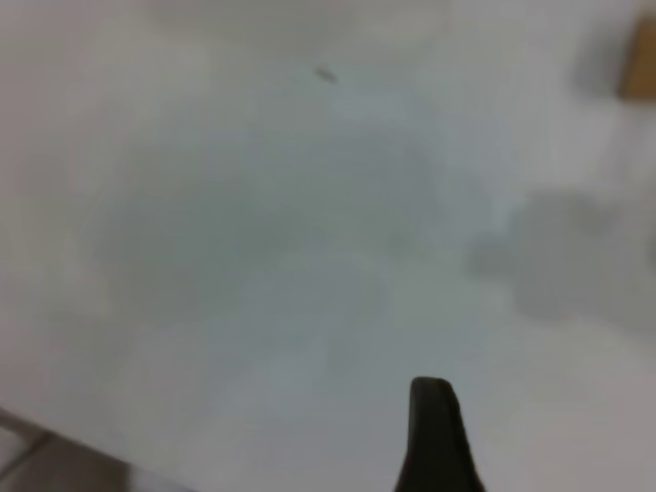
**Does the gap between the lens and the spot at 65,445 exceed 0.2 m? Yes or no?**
yes

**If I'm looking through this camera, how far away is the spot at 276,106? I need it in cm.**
Looks like 31.3 cm.

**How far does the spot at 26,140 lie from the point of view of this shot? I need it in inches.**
Approximately 14.6 in.

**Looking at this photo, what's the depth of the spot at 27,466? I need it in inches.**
Approximately 16.3 in.

